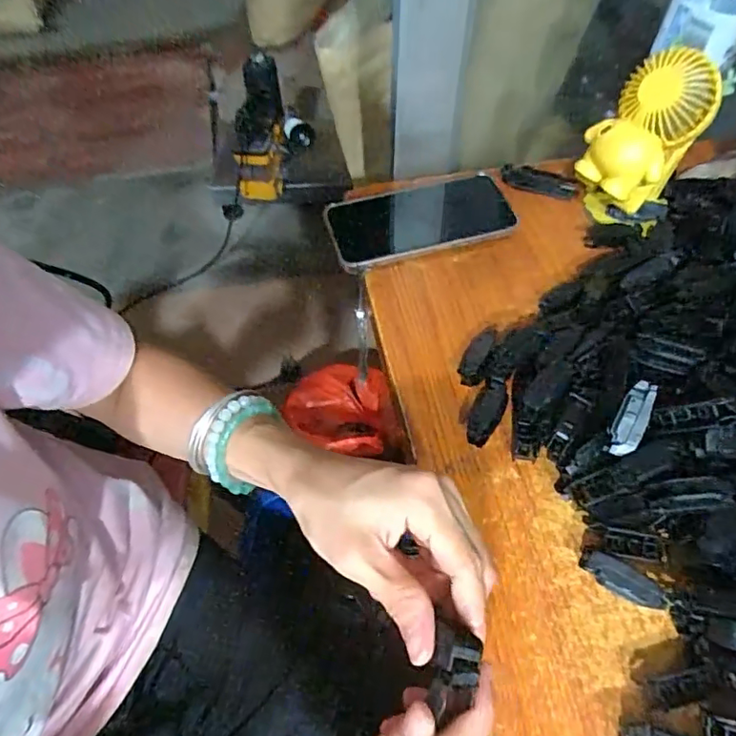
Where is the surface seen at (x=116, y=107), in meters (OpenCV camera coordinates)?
(-0.780, -0.809, 1.681)

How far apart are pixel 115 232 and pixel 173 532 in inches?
44.81

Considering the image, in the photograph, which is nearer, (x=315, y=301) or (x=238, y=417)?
(x=238, y=417)

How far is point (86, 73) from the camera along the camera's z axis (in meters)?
1.73

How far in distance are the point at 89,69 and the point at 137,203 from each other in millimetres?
694

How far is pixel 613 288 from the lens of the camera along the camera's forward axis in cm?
41.9

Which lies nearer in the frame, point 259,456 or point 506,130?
point 259,456

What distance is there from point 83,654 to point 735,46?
2.210 ft

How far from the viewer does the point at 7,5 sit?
1.71m

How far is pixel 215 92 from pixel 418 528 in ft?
6.09

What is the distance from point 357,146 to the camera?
70.0 centimetres

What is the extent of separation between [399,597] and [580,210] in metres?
0.42

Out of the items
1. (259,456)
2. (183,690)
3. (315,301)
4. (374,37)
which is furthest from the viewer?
(315,301)

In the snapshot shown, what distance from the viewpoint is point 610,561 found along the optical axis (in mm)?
322

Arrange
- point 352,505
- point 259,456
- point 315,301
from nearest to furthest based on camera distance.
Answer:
point 352,505 < point 259,456 < point 315,301

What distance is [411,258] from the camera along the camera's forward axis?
477mm

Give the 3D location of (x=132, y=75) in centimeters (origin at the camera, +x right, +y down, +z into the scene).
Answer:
(-75.8, -94.2, 174.6)

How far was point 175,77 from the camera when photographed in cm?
177.0

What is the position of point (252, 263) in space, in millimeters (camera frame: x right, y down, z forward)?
(-290, -261, 1354)

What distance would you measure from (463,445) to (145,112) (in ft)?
5.66

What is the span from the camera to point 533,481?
14.56 inches

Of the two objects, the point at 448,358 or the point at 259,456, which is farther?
the point at 448,358

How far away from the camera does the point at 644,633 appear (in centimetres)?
31.8
